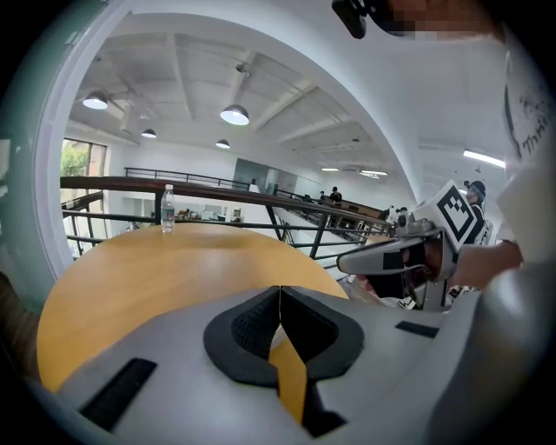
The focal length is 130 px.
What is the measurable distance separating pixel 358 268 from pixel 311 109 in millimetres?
4541

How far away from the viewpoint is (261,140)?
5.652 m

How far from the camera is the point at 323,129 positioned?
382.7cm

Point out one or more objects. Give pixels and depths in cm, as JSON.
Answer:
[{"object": "bottle", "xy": [168, 210], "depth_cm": 51.2}]

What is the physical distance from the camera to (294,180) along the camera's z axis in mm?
7177

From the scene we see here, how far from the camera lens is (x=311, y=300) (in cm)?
7.7

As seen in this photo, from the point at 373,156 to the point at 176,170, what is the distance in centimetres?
821.7

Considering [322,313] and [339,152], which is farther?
[339,152]

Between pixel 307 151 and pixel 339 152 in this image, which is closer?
pixel 339 152

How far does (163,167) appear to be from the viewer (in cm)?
437.5

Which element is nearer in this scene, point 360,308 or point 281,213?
point 360,308

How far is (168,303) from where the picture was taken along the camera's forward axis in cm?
23.0

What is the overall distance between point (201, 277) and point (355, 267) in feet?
1.334

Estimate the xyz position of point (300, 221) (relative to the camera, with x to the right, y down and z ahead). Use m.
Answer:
(0.920, -0.042, 5.328)

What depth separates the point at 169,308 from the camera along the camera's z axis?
22.1 cm

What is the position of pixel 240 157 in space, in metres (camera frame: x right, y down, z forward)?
(-1.773, -3.052, 5.700)

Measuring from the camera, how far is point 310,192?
7.253 meters

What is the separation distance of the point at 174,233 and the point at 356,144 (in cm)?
552.1
